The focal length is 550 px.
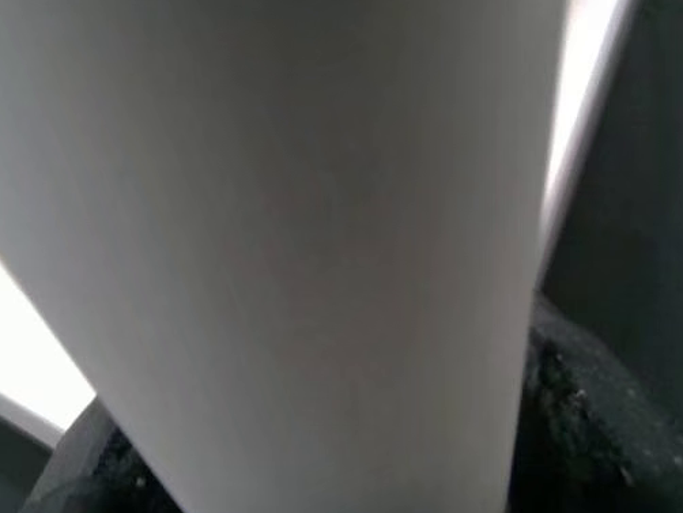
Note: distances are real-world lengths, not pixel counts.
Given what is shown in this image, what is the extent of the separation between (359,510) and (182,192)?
0.035 meters

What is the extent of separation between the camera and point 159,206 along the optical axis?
0.046 metres

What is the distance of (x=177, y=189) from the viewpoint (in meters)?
0.045

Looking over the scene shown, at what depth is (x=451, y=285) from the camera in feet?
0.170

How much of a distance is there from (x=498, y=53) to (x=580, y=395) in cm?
3.9

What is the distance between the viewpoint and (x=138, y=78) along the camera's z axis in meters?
0.041

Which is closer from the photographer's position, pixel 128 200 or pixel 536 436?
pixel 128 200

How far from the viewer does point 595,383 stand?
6.4 cm

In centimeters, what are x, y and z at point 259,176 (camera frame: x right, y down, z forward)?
(-0.7, -0.7, 4.5)

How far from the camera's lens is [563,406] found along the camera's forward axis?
0.064 metres

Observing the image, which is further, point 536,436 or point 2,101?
point 536,436

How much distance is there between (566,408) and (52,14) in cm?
6.3

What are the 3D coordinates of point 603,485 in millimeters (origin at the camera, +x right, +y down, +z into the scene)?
(27, 24, 60)

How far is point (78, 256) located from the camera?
4.8 centimetres

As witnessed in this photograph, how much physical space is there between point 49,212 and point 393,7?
0.109 feet

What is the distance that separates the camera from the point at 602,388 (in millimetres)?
63

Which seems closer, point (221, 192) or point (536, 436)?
point (221, 192)

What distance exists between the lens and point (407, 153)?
0.046 metres

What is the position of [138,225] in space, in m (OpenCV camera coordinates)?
(-0.017, -0.003, 0.046)
